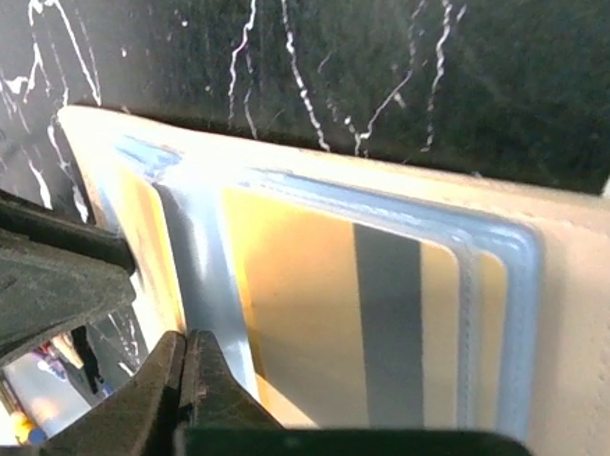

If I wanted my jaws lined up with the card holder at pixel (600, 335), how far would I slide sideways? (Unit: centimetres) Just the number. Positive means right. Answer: +6.2
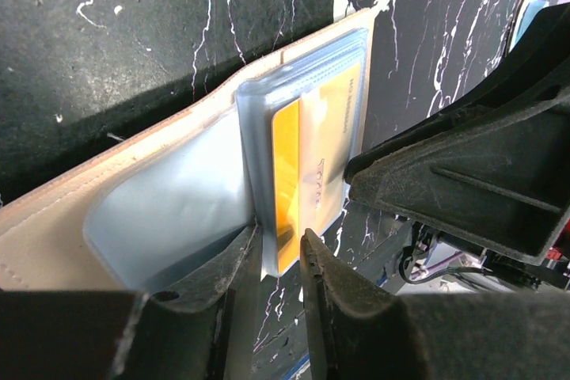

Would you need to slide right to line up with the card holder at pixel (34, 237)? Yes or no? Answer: No
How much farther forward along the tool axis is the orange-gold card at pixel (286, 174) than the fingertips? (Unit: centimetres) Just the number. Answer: 0.9
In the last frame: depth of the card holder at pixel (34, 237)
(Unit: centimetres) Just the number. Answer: 8.5
